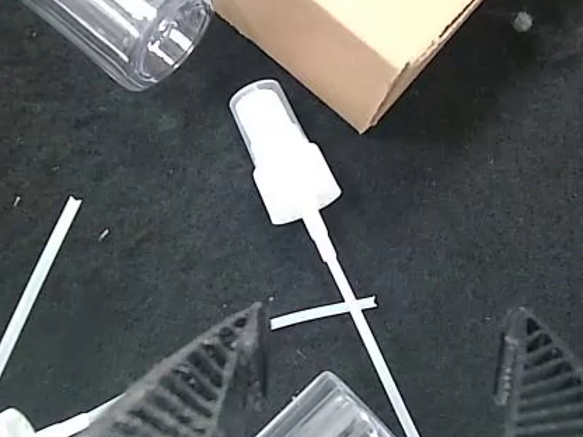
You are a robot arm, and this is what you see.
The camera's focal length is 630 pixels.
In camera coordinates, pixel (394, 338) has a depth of 20 cm.
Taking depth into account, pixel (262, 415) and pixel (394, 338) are 5 cm apart.
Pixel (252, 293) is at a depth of 19 cm.
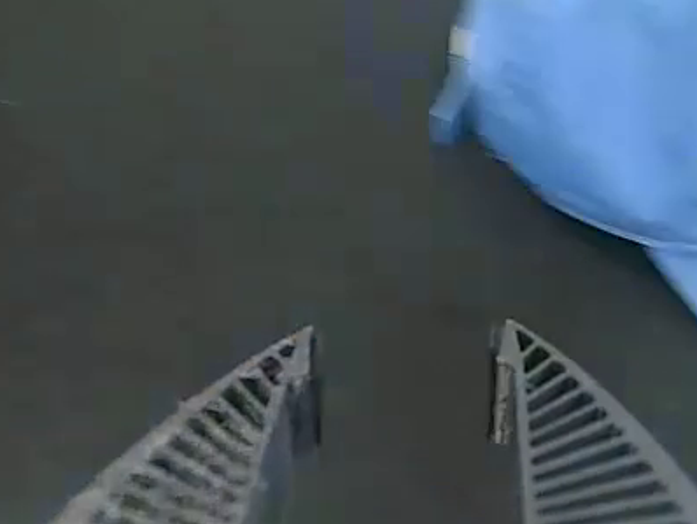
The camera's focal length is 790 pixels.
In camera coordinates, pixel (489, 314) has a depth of 29 cm.
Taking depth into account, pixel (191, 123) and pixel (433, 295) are 12 cm apart.
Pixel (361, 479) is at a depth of 25 cm.
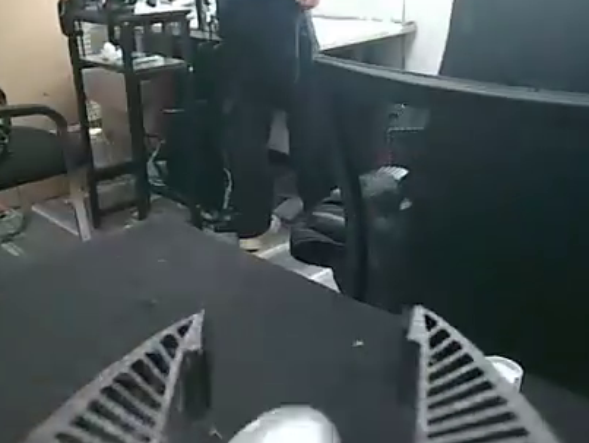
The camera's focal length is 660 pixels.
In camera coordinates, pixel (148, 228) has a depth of 69 cm.
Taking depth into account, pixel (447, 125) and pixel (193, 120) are 168 cm apart.
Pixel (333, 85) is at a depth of 74 cm.
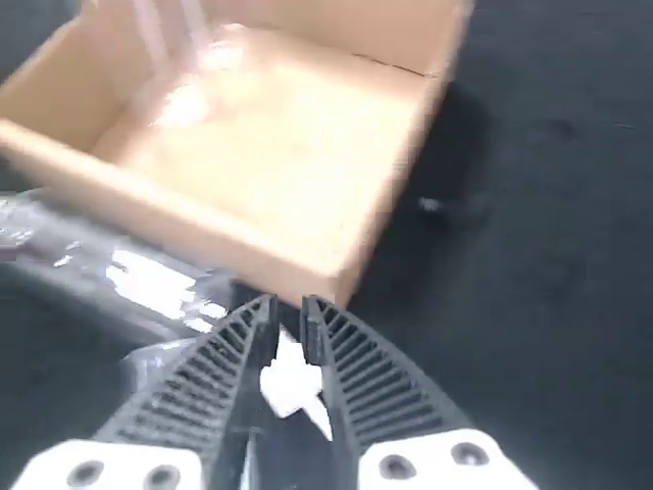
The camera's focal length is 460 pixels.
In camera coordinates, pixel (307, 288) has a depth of 16 cm.
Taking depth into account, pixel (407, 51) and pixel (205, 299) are 15 cm apart.
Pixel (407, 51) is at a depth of 23 cm.
